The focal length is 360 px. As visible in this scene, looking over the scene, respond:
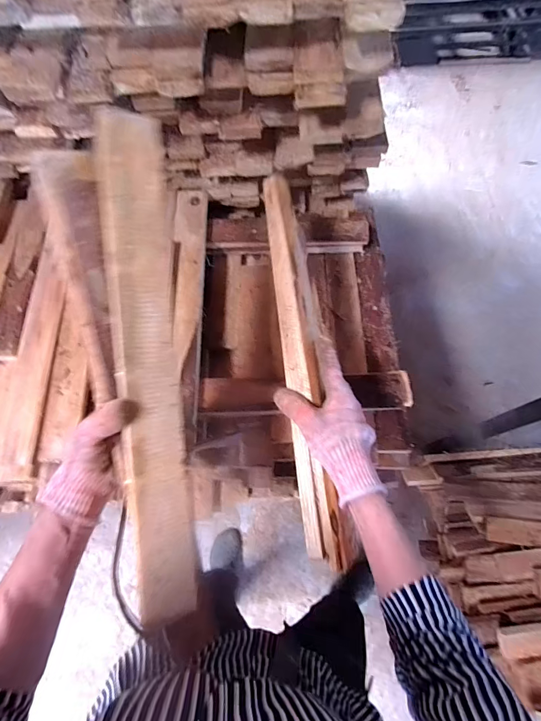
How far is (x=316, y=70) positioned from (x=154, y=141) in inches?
9.93

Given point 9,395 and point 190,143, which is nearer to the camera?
point 9,395

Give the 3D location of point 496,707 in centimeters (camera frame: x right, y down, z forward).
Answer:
(16.8, 25.9, 26.7)

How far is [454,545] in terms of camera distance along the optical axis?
2.821 feet

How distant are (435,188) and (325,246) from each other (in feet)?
5.00

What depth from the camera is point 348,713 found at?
0.43 meters

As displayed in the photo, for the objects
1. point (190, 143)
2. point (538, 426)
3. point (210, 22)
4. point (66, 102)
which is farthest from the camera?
point (538, 426)

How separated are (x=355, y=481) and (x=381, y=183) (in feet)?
6.04

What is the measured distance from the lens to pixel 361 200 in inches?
69.35

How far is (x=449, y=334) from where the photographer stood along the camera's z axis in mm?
1504

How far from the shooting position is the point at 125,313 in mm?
335

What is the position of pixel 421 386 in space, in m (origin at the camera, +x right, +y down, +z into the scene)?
(0.591, 0.103, 1.399)

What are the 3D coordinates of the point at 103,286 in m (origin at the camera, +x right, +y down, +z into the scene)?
(-0.159, -0.070, 0.340)

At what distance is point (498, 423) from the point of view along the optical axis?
0.78 meters

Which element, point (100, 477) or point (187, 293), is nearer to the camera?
point (100, 477)

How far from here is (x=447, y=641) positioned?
1.021 ft

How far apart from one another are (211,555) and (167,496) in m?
0.97

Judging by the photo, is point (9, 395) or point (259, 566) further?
point (259, 566)

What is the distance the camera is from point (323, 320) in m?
0.63

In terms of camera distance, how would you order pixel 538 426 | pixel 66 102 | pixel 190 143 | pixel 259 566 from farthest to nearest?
pixel 538 426, pixel 259 566, pixel 190 143, pixel 66 102

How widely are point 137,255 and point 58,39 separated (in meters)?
0.42

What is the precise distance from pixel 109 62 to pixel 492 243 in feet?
5.81

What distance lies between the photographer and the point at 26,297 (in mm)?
567
